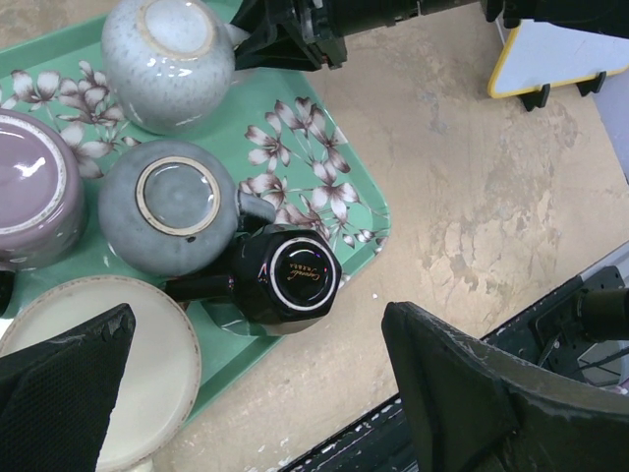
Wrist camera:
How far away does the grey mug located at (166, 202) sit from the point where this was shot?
0.263 m
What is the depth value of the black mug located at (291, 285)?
0.266 m
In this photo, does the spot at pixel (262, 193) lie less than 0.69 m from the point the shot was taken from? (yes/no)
yes
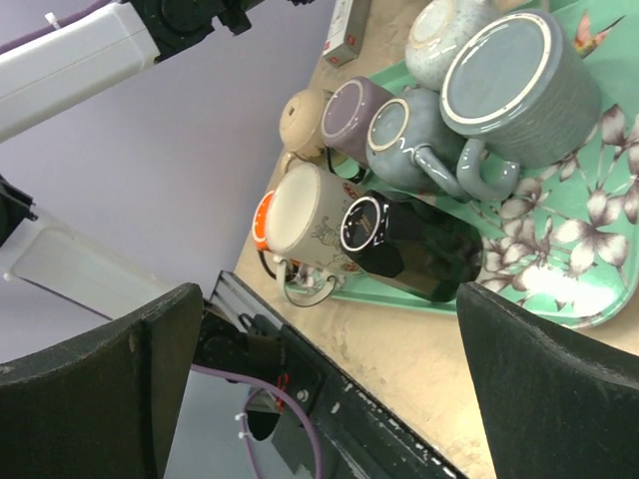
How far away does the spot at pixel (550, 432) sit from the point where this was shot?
0.084 m
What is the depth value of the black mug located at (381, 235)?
0.330 m
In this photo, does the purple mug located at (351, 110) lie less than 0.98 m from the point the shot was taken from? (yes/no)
yes
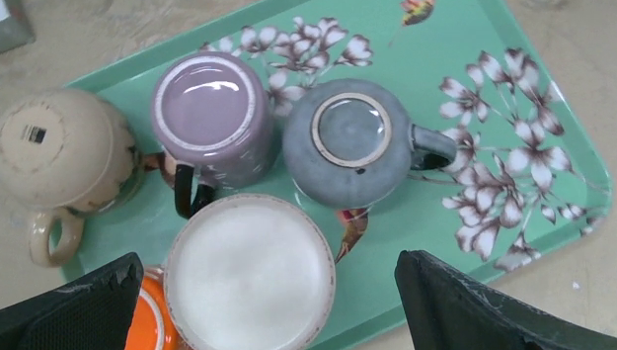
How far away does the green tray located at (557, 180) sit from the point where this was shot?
0.367 m
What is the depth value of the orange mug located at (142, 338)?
0.258 m
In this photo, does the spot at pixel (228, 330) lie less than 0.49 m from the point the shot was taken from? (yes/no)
yes
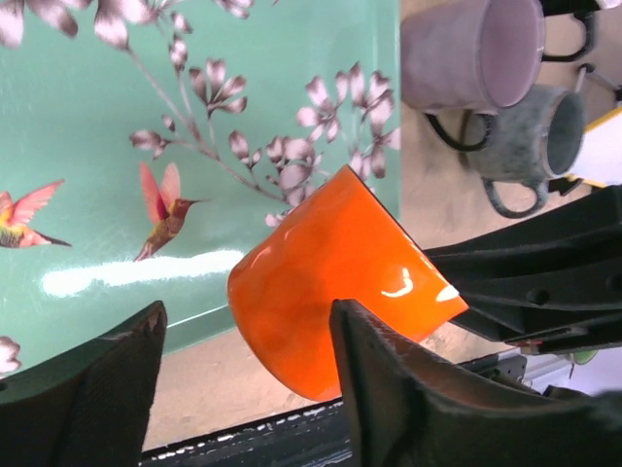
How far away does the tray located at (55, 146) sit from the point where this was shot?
0.224 m
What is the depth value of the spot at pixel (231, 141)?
0.289 m
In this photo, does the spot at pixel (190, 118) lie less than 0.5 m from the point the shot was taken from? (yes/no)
yes
